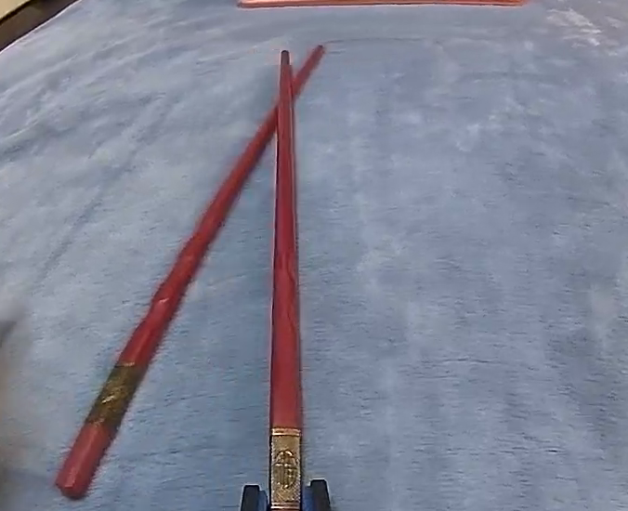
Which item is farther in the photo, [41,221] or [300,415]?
[41,221]

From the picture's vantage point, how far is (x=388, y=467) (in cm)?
12.5

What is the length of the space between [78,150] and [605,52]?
26.7 cm

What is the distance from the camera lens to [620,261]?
6.32 inches

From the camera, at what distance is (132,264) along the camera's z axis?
0.188 meters

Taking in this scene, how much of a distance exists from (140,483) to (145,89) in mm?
218

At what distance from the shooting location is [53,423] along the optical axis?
14.6 centimetres

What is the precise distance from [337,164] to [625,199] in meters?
0.104

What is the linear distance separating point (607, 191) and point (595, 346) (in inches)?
2.72

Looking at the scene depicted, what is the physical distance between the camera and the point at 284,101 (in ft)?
0.798

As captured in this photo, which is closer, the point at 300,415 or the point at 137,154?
the point at 300,415

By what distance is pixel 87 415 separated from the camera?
0.146 m

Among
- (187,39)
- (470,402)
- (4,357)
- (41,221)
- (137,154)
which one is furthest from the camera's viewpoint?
(187,39)

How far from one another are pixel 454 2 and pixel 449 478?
29.5 centimetres

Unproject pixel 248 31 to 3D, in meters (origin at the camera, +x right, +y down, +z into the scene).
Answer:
(-0.037, -0.135, 0.323)

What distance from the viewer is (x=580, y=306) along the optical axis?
15.1cm

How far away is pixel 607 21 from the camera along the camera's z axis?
0.969 feet

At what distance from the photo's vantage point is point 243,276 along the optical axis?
176 millimetres

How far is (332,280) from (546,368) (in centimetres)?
6.6

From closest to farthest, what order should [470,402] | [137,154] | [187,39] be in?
[470,402] → [137,154] → [187,39]

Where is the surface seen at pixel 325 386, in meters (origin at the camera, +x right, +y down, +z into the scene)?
(0.003, 0.033, 0.143)

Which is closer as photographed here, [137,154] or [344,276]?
[344,276]

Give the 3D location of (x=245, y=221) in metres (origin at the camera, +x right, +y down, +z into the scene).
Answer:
(-0.023, -0.012, 0.194)
